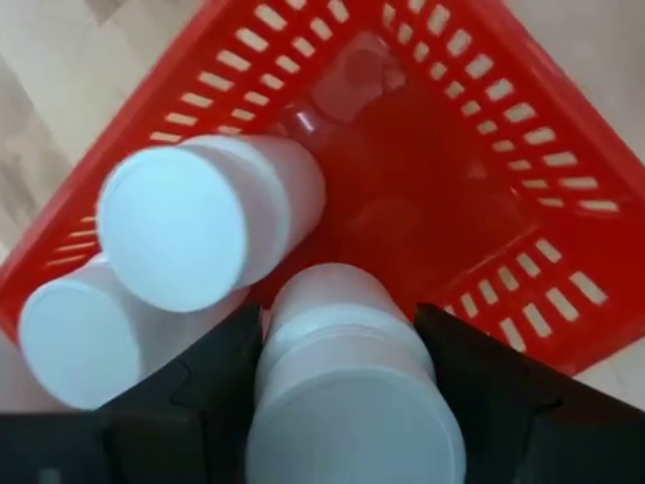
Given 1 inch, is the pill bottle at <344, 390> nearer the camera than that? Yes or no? no
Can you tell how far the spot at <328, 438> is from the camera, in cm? That's 6.4 centimetres.
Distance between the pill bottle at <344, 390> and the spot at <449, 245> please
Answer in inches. Around 3.9 inches.
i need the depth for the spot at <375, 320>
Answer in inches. I'd estimate 3.1 inches.
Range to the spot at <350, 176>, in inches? Estimated at 6.0 inches.
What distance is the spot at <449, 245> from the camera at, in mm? 151 millimetres from the camera.
